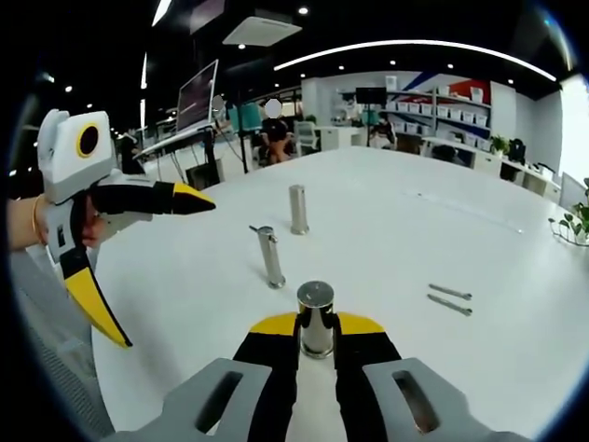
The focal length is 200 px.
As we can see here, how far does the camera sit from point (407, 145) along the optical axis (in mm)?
4391

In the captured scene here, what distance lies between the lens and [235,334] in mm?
139

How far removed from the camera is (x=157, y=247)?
0.266m

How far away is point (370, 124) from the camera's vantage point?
11.510 ft

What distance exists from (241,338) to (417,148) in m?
5.589

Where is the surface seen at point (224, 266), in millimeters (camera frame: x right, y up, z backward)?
(-84, -53, -220)

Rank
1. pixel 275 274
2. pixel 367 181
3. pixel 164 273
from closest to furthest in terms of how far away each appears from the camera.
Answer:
pixel 275 274 → pixel 164 273 → pixel 367 181

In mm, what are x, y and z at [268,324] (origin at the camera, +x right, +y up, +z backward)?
(-13, -51, -88)

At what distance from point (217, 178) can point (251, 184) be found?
42.3cm

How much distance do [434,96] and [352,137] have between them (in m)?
2.697

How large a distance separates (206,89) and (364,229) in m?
0.667

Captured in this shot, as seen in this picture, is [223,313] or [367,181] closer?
[223,313]

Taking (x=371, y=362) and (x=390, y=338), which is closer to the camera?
(x=371, y=362)

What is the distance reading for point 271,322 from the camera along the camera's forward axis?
9.1 centimetres

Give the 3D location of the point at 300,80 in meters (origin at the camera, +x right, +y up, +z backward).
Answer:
(0.111, 4.264, -4.909)

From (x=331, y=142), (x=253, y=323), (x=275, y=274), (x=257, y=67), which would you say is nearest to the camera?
(x=253, y=323)

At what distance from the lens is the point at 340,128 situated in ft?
10.746

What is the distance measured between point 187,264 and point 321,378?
205 mm

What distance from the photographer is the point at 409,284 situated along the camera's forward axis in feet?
0.542

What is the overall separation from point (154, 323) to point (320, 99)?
6.151 meters

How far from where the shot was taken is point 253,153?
2.369 metres

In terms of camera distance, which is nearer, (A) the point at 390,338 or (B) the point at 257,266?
(A) the point at 390,338

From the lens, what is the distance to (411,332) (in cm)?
12.0
